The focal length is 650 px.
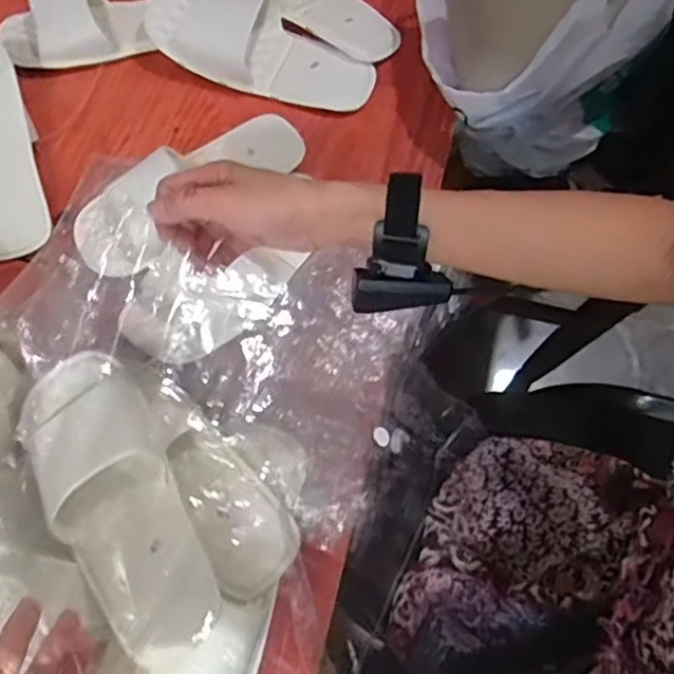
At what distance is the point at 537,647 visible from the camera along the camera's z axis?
45.3cm

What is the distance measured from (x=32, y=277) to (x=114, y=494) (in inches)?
9.39

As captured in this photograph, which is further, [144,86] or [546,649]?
[144,86]

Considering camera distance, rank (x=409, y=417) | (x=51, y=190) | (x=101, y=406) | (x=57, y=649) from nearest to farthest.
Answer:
(x=57, y=649), (x=101, y=406), (x=409, y=417), (x=51, y=190)

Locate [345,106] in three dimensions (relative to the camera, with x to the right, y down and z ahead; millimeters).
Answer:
(10, -259, 723)

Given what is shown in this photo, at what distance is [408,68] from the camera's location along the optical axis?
0.729m

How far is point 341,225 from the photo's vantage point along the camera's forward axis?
0.426 metres

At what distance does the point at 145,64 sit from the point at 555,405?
62.0 cm

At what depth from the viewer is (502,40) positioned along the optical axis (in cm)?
72.8

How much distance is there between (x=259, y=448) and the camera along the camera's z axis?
56.3cm

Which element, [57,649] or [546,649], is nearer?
[57,649]

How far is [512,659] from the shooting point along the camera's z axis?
459 mm

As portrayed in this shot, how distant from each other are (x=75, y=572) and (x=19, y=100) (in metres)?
0.470

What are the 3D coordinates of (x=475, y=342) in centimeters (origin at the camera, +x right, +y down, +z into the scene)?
(26.4, 1.0, 126.1)

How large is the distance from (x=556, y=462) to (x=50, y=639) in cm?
43.8

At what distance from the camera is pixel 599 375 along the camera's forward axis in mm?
1239

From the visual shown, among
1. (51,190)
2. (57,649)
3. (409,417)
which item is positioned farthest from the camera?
(51,190)

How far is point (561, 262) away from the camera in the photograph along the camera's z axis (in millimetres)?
423

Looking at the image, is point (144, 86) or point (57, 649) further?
point (144, 86)

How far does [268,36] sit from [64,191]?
297mm

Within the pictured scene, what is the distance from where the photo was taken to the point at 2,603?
1.324ft

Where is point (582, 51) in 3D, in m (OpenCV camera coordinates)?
(0.241, -0.281, 0.637)

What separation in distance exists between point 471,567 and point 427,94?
0.485m
